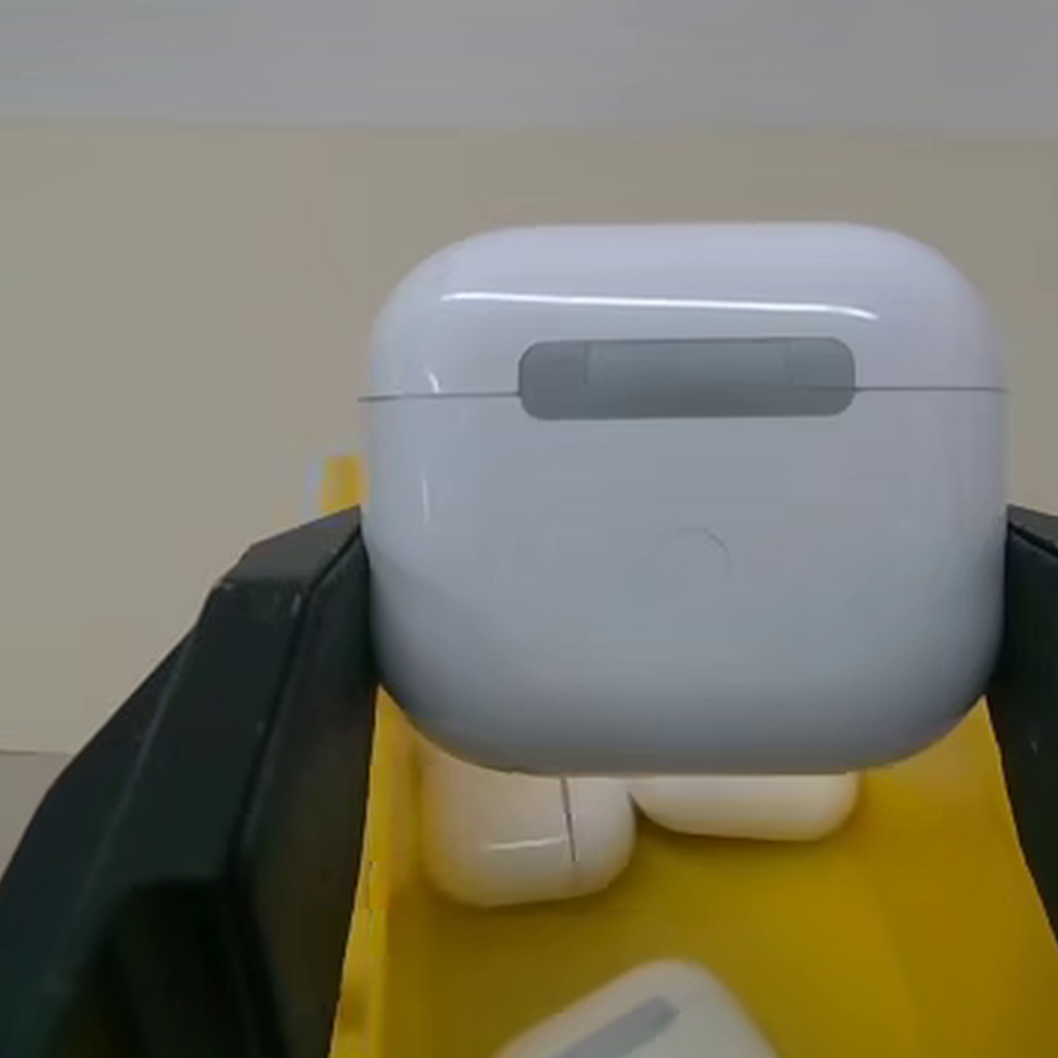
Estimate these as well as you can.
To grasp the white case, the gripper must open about 4.8 cm.
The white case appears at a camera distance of 8.5 cm.
